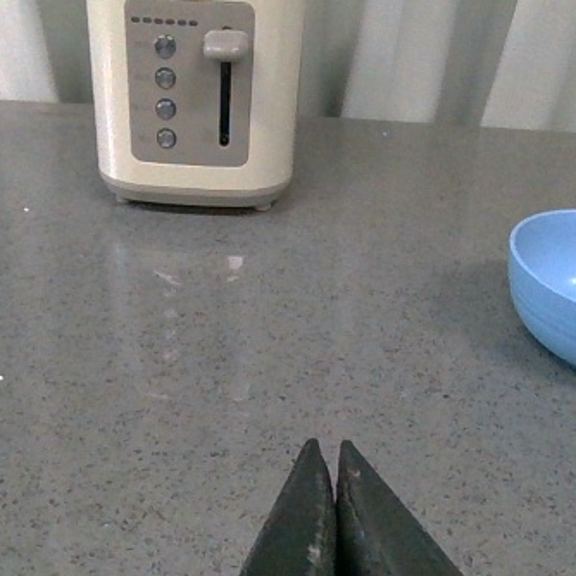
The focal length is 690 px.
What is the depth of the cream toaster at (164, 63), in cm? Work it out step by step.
Actual size: about 14.1 cm
Endpoints: (92, 60), (299, 69)
Apparent size = sqrt((299 - 92)^2 + (69 - 60)^2) = 207 px
Depth = focal length * actual size / apparent size = 690 * 14.1 / 207 = 47.0 cm
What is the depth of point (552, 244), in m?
0.416
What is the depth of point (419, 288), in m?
0.448
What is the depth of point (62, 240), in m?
0.486
